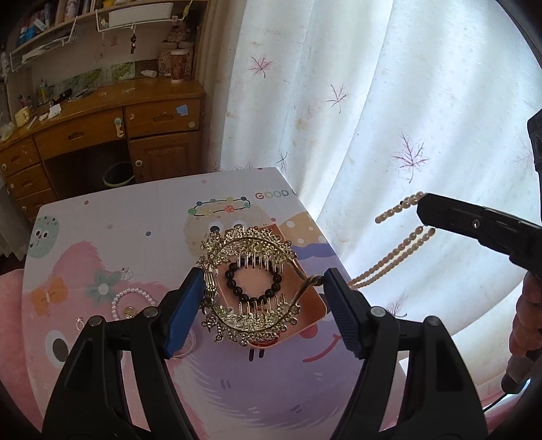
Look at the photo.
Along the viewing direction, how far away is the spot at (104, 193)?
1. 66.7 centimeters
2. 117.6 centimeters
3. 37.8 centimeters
3. 37.8 centimeters
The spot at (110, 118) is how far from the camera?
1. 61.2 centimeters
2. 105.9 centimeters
1. 61.2 centimeters
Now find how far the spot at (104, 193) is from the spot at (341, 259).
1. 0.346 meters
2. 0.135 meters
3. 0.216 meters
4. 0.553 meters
4. 0.553 meters
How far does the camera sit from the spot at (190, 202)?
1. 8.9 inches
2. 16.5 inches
2. 16.5 inches
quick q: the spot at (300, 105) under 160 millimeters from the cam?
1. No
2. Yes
1. No
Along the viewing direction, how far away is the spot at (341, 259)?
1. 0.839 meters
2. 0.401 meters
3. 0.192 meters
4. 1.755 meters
2. 0.401 meters
